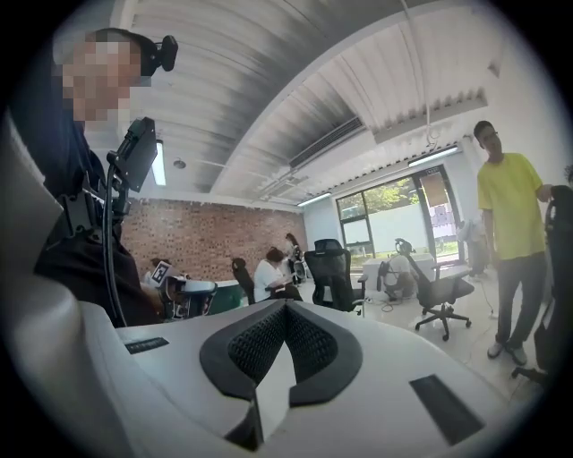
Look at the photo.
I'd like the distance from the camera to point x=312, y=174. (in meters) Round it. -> Close to 3.85 meters.
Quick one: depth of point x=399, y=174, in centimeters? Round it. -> That's 421 centimeters.
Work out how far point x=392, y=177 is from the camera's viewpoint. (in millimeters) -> Somewhere near 4419 millimeters.
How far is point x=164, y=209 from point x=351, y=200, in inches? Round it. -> 299 inches
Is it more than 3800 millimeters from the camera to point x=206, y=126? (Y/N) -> N
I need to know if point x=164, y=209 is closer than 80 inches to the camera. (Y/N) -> N
